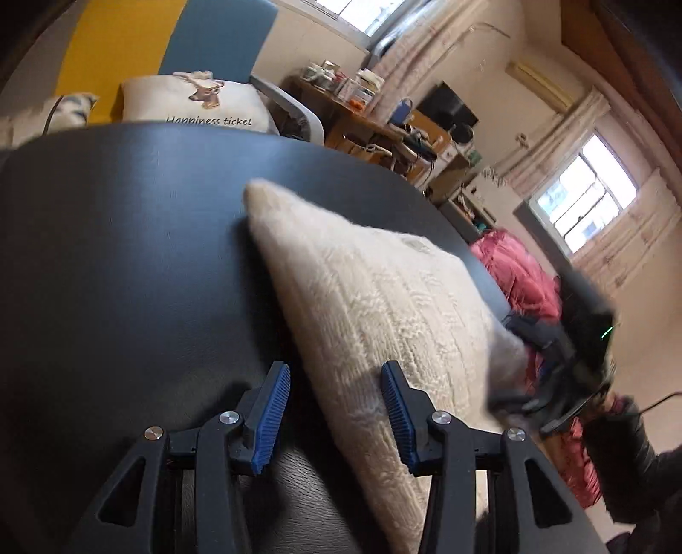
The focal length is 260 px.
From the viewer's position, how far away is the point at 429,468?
0.206ft

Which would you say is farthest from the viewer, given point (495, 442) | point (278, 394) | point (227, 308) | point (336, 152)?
point (336, 152)

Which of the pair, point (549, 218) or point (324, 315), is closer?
point (324, 315)

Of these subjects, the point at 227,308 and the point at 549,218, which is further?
the point at 549,218

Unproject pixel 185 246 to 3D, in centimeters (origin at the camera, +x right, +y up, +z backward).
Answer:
(-11.2, 3.7, -17.1)

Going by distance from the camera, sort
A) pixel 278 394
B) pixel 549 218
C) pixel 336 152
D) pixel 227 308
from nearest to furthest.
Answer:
1. pixel 278 394
2. pixel 227 308
3. pixel 336 152
4. pixel 549 218

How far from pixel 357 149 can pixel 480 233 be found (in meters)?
1.692

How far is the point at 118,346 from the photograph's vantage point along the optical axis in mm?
108

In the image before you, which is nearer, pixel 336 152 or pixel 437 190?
pixel 336 152

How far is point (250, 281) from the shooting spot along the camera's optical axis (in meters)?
0.187

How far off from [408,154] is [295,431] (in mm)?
1800

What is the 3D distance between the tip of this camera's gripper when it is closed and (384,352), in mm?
26

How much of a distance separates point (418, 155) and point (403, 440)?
6.114ft

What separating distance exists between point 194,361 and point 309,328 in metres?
0.070

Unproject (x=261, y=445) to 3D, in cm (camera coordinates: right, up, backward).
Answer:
(-2.3, -4.6, -6.9)

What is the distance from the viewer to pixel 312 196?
314 mm

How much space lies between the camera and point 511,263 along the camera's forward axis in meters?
0.871

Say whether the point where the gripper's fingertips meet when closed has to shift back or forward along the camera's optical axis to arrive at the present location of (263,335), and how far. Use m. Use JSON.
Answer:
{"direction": "forward", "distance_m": 0.036}

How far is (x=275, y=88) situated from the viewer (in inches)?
27.14

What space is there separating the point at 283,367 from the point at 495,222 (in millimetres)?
2840

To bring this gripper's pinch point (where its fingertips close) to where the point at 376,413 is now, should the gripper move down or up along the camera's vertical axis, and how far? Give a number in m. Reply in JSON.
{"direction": "down", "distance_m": 0.021}

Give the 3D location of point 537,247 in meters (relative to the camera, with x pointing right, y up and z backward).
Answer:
(2.095, 0.509, -2.091)

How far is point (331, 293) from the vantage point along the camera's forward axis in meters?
0.141

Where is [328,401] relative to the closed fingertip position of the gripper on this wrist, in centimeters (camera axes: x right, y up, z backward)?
(-0.3, -1.9, 0.3)

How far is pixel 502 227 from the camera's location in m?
2.228

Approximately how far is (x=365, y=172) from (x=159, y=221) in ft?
1.421

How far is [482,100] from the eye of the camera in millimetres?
1929
